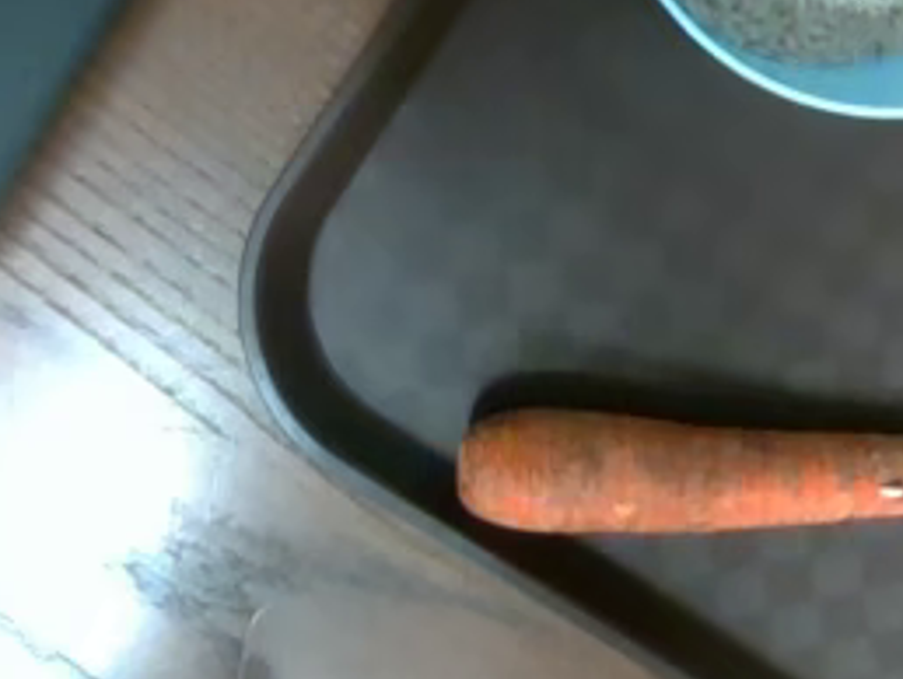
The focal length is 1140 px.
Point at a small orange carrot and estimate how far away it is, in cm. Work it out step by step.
Pixel: (565, 467)
Edge pixels: (731, 428), (731, 526)
Size in the image = 526 - 428 = 98 px
Actual size ~ 2.2 cm
Depth = focal length * actual size / size in the image = 1140 * 2.2 / 98 = 25.6 cm
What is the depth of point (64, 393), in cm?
27.5
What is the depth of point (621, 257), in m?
0.271
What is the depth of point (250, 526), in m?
0.282
